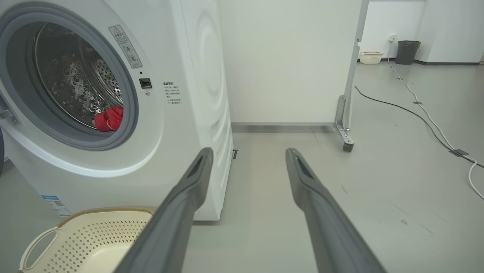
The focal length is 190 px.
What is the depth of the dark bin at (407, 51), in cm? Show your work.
Physical size ≈ 21.7 cm
Opposite edges: (397, 50), (415, 53)
Apparent size = √((415 − 397)² + (53 − 50)²) = 18 px
Distance from the camera = focal length × physical size / apparent size = 190 × 21.7 / 18 = 229.1 cm
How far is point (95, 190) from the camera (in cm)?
52.2
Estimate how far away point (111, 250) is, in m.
0.527
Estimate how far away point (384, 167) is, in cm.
76.1
